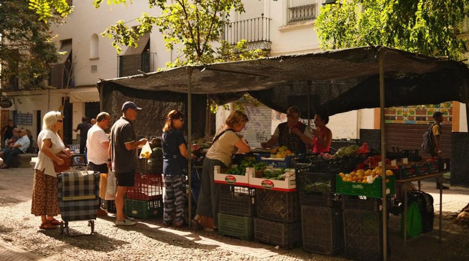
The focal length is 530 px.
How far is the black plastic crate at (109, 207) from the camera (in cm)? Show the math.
Endpoints: (100, 206), (115, 206)
Actual span ≈ 27.4 cm
Span in the image = 115 − 100 = 15 px
Depth = focal length × actual span ÷ span in the image = 530 × 27.4 ÷ 15 = 968.1 cm
